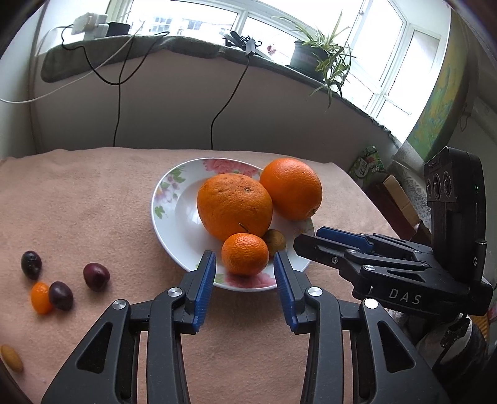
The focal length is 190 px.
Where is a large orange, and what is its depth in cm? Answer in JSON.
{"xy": [292, 184], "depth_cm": 18.4}
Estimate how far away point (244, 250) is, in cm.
13.4
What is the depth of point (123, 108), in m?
0.304
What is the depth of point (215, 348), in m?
0.116
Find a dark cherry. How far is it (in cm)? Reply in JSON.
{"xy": [95, 274], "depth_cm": 11.0}
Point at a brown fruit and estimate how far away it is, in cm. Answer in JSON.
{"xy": [275, 240], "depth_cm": 17.8}
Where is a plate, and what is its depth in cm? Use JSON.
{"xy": [180, 230], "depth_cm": 17.1}
